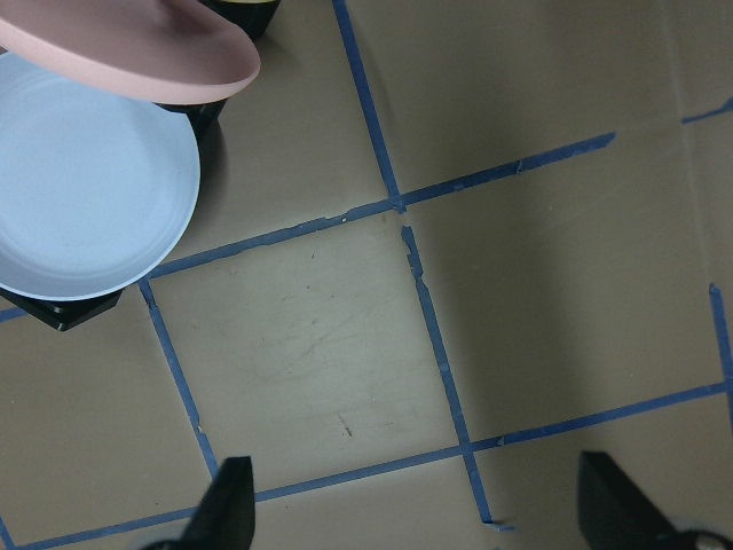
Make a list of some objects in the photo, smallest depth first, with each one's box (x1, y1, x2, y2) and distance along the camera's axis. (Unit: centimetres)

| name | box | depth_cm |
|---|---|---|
| pink plate | [0, 0, 260, 104] | 31.7 |
| light blue plate | [0, 54, 199, 300] | 44.8 |

